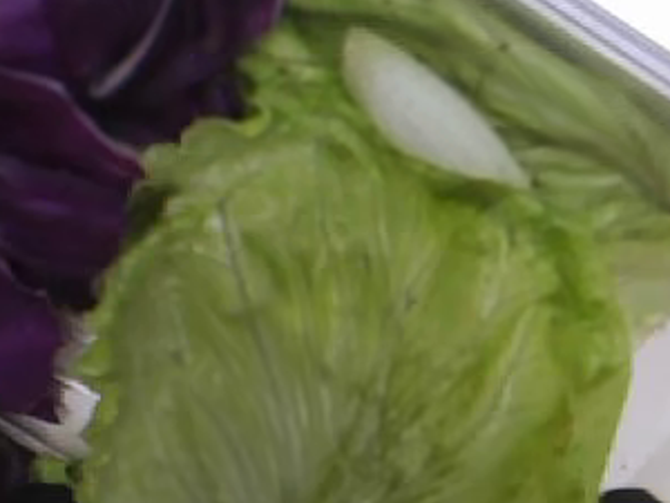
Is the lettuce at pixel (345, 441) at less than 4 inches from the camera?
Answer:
no
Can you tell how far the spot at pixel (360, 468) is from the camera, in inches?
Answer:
approximately 6.1 inches
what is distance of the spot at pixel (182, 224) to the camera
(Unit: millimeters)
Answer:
approximately 148 millimeters
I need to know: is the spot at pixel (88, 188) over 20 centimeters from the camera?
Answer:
no
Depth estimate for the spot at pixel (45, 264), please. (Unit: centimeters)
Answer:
approximately 15.7 centimeters
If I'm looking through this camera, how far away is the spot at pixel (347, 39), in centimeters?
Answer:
approximately 15.1 centimeters
